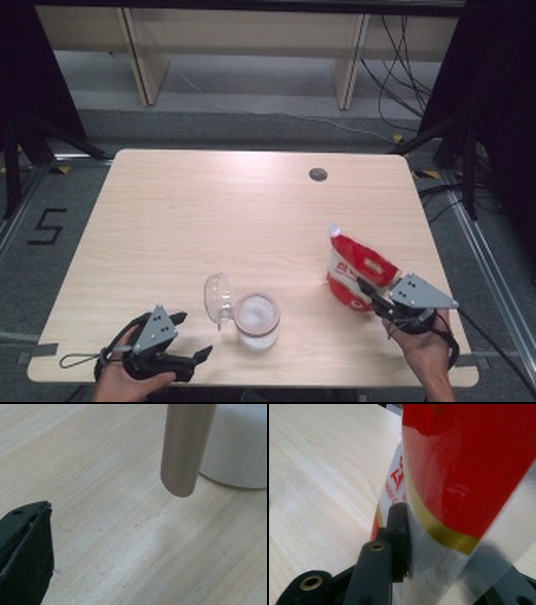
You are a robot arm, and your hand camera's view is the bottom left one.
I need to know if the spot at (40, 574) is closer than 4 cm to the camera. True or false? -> false
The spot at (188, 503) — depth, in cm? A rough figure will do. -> 17
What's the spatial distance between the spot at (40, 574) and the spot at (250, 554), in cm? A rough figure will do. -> 10
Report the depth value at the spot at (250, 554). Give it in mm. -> 151
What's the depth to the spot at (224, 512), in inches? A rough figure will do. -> 6
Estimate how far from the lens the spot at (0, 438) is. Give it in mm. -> 198
